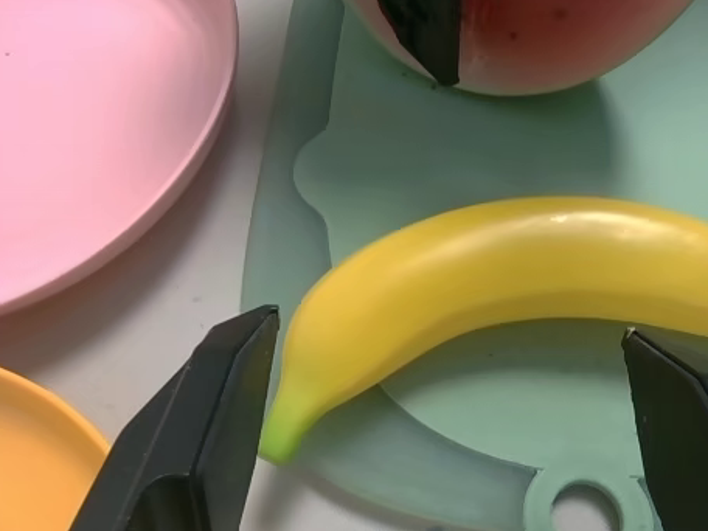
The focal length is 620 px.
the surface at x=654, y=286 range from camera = 16.7 centimetres
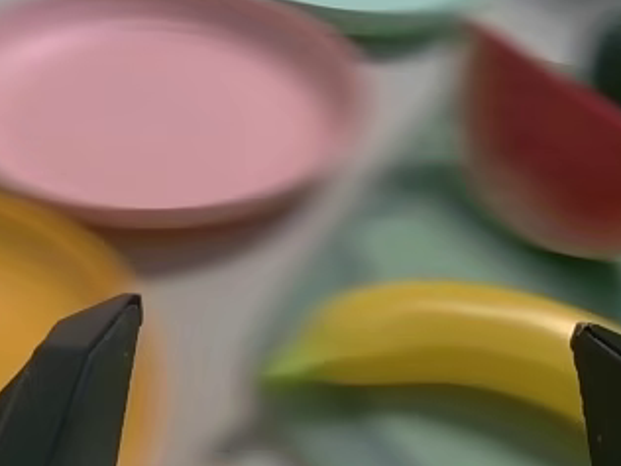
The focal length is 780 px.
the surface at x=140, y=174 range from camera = 34.1 centimetres
